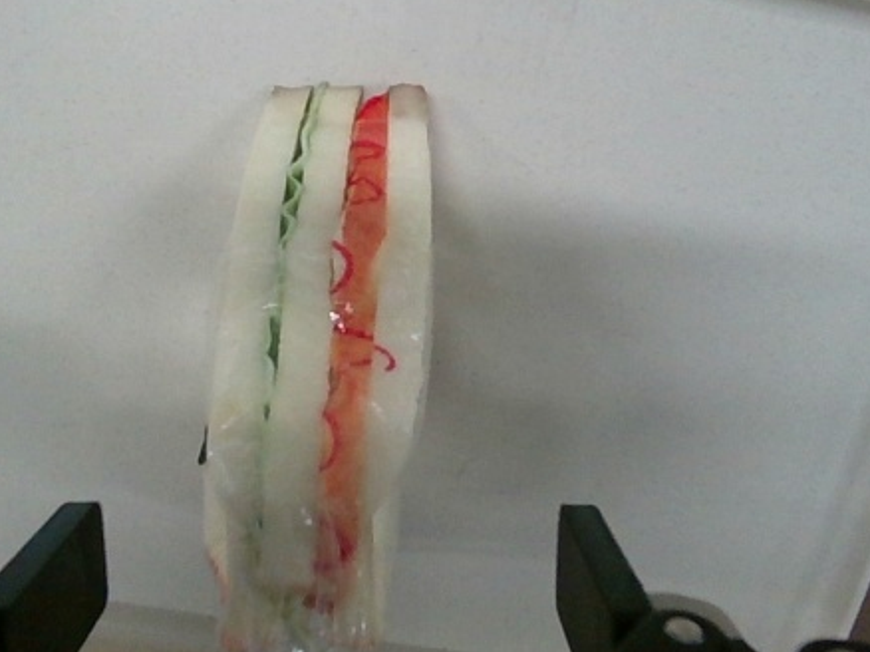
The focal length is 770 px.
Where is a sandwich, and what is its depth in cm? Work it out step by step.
Position in the image: (326, 378)
Edges: (211, 393), (418, 417)
Apparent size = √((418 - 211)² + (417 - 393)²) = 208 px
True size ≈ 4.8 cm
Distance = focal length × true size / apparent size = 770 × 4.8 / 208 = 17.8 cm
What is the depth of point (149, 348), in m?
0.250
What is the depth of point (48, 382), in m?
0.253
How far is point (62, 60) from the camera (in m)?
0.226
